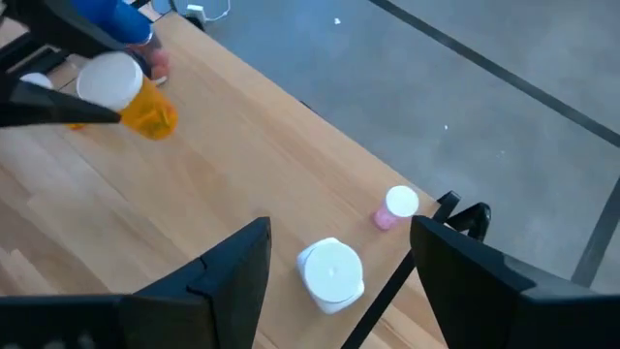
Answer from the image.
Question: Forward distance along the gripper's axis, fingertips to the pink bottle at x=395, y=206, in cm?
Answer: 12.9cm.

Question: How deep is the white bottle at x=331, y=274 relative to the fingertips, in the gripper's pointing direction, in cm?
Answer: 7.6cm.

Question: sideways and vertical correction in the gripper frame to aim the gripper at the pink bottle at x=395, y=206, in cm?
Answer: 5.2cm right / 5.5cm down.

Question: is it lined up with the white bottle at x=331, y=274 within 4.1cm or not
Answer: No.

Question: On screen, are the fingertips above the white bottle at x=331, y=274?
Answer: Yes.

